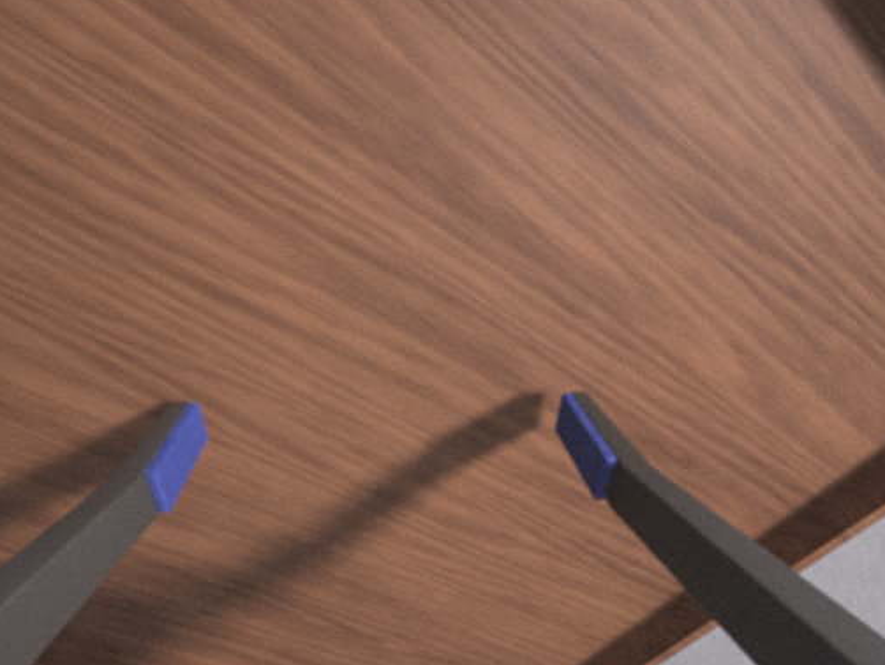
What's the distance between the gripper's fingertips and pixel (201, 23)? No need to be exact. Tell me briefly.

The fingertips are 4 inches from pixel (201, 23).

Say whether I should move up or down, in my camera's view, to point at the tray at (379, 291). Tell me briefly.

I'd say up.

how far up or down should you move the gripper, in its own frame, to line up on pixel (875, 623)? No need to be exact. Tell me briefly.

You need 5 inches down.

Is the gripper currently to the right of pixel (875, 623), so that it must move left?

nope

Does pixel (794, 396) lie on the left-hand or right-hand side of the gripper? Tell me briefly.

My answer: right.

